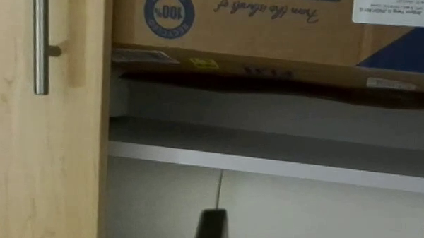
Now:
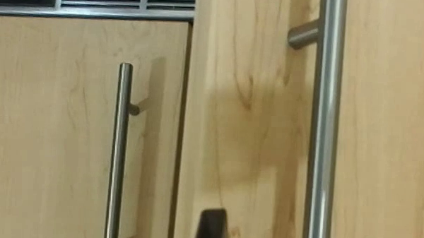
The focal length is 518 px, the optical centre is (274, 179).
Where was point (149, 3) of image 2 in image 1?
out of view
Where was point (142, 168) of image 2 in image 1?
out of view
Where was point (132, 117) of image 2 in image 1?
out of view
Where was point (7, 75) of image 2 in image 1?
out of view
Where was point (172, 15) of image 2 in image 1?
out of view
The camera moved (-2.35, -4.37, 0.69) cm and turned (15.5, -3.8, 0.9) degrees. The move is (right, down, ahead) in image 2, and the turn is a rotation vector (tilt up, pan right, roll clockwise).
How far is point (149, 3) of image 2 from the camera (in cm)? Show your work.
Match in image 1: out of view, so can't triangulate
Depth ≈ 50.8 cm
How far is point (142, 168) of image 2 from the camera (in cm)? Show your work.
Match in image 1: out of view, so can't triangulate
Depth ≈ 48.9 cm
